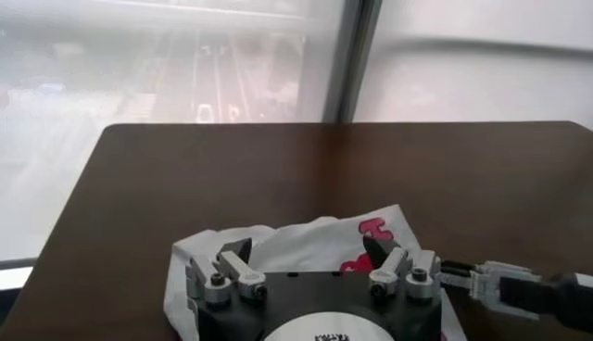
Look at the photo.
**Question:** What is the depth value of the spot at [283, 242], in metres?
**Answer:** 0.42 metres

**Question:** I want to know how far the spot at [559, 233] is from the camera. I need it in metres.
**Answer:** 0.52 metres

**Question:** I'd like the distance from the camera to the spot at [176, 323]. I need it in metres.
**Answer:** 0.33 metres

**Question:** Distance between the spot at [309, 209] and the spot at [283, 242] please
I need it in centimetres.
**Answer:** 10 centimetres

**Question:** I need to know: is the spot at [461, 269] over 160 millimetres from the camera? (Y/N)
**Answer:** Y

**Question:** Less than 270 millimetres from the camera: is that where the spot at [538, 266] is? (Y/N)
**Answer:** N

